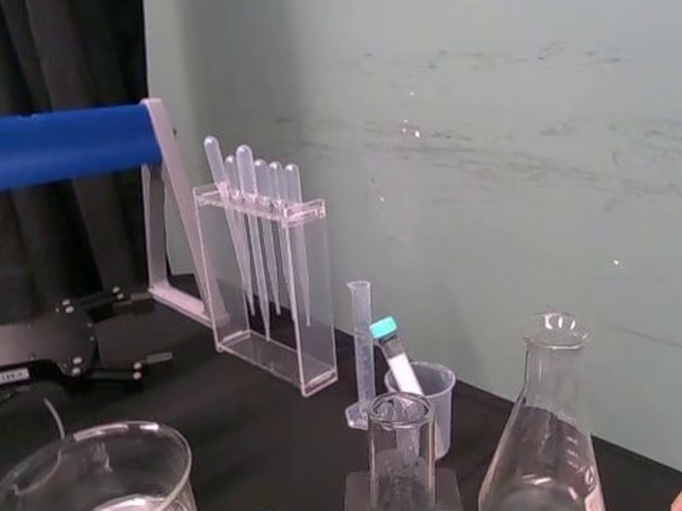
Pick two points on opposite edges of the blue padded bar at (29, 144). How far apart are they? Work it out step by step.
True span ≈ 6.8 cm
Edge pixels: (26, 117), (34, 184)
Span in the image = √((34 − 26)² + (184 − 117)²) = 67 px
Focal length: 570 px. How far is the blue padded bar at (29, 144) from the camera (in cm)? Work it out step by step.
Distance from the camera = focal length × true span ÷ span in the image = 570 × 6.8 ÷ 67 = 57.9 cm
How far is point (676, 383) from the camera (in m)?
0.695
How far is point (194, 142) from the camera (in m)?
1.386
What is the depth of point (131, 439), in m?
0.321
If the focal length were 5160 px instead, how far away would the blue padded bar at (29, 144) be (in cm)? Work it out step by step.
Distance from the camera = focal length × true span ÷ span in the image = 5160 × 6.8 ÷ 67 = 523.7 cm
